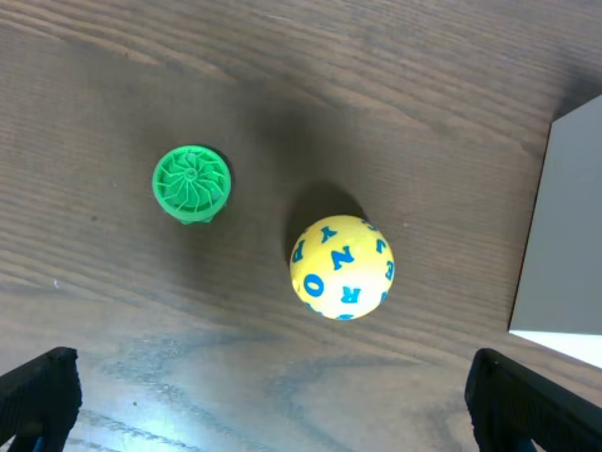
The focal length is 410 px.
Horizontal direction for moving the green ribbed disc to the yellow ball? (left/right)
right
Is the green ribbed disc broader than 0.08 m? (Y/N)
N
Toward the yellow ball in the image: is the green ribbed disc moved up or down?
down
